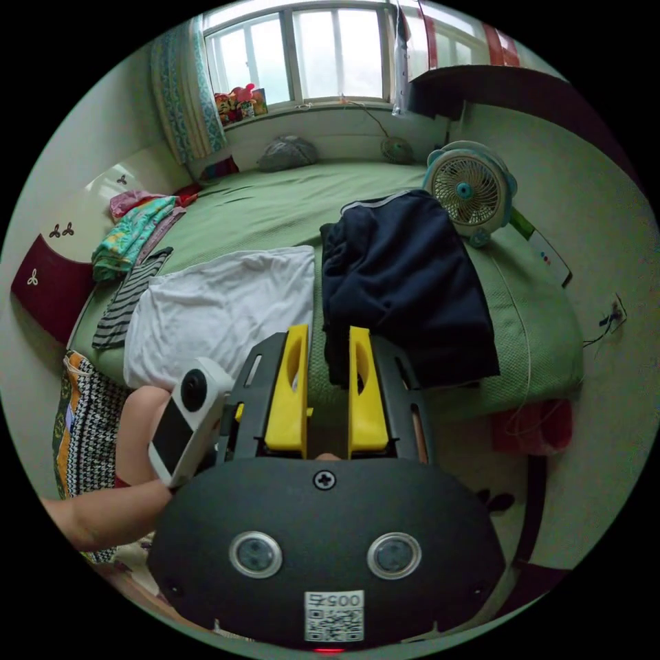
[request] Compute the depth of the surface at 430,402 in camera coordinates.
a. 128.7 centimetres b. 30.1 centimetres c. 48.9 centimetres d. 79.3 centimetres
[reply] b
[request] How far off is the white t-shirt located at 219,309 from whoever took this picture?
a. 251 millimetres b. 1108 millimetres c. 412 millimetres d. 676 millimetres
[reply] c
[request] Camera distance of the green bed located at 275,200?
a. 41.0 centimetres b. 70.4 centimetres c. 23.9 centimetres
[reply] b
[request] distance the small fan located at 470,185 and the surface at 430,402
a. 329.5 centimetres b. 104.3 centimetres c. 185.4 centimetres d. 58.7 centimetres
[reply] d
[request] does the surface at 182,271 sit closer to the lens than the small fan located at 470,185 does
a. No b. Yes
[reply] a
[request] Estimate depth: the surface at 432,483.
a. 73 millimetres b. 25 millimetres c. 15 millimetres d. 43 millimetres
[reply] d
